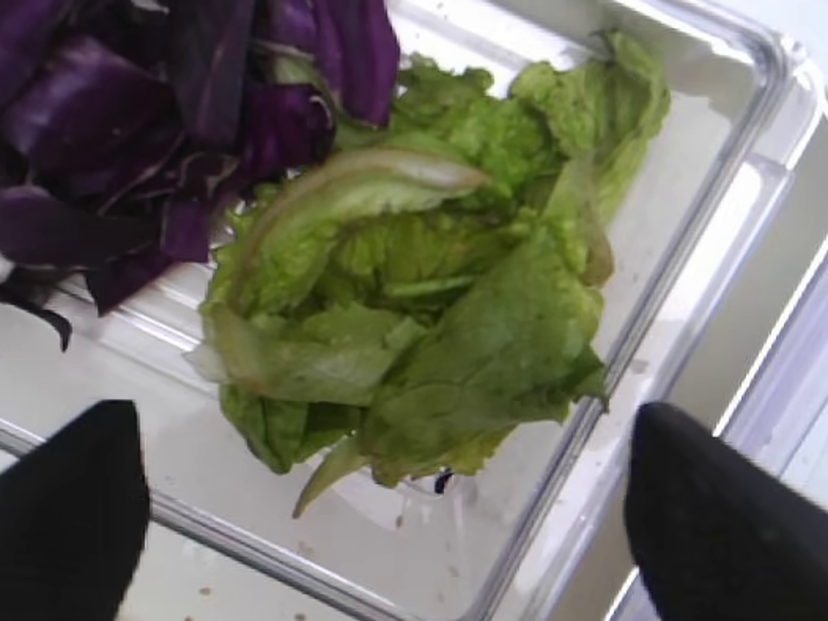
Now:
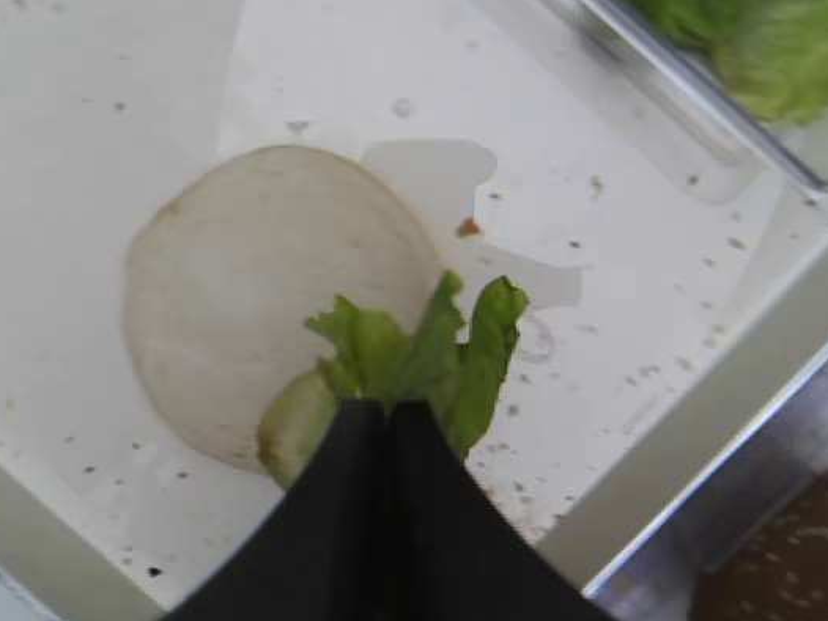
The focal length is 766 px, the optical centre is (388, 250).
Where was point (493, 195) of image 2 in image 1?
[203, 590]
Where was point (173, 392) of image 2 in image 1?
out of view
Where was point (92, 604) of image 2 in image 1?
out of view
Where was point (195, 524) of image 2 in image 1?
out of view
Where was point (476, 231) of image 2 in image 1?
out of view
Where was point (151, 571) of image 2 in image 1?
out of view
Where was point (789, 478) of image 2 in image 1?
out of view
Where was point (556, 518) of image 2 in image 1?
out of view
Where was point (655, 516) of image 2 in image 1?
out of view
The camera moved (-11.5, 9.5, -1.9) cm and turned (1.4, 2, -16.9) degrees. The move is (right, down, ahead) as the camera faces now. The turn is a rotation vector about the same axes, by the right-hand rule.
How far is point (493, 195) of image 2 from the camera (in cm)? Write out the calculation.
Same point in image 1: (203, 590)
Lens distortion: small
Corrected for the turn = (203, 590) rotated by (-1.4, -2, 16.9) degrees = (77, 542)
Shift in x = 77 - 493 = -416 px
Pixels from centre = 77 - 388 = -311 px
Depth = (focal length · move right - pixels from centre · move ahead) / shift = (766 · (-11.5) - (-311) · (-1.9)) / (-416) = (-8809 - 590.9) / (-416) = -9399.9 / (-416) = 22.6 cm
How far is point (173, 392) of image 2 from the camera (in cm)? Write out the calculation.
Same point in image 1: out of view, so can't triangulate
Depth by eye ≈ 22.6 cm
